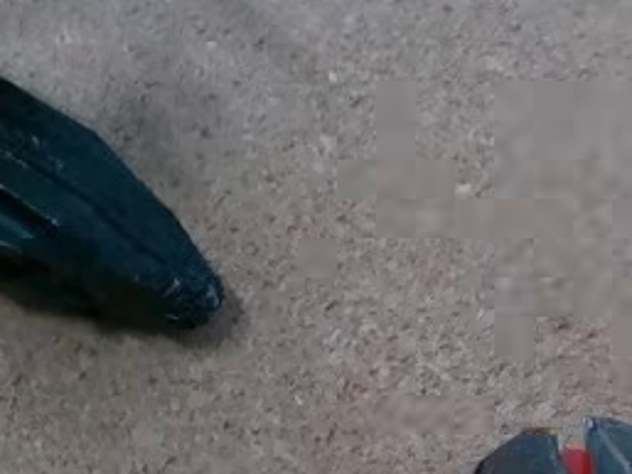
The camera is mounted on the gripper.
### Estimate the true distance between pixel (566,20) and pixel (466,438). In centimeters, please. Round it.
Close to 13 centimeters.

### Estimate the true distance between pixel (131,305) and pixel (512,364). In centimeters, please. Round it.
Close to 7 centimeters.

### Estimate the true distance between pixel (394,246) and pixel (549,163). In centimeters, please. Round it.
Close to 4 centimeters.

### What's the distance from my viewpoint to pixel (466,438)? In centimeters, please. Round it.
Roughly 17 centimeters from the viewpoint.

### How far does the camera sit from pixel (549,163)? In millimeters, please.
It's 219 millimeters away.

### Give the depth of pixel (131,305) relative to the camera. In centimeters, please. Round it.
Estimated at 19 centimeters.

